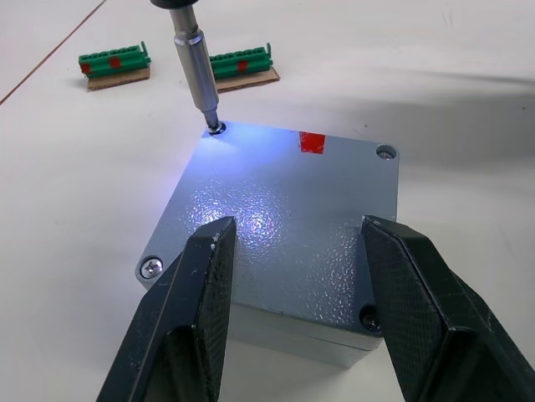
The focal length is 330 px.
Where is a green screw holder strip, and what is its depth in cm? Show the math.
Position in the image: (252, 60)
Endpoints: (239, 51), (244, 74)
Apparent size = √((244 − 239)² + (74 − 51)²) = 24 px
True size ≈ 1.6 cm
Depth = focal length × true size ÷ apparent size = 330 × 1.6 ÷ 24 = 22.0 cm
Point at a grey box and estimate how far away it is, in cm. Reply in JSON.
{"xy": [298, 203], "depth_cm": 11.0}
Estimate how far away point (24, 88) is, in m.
0.26
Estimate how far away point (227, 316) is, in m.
0.09
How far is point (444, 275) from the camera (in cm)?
6.6
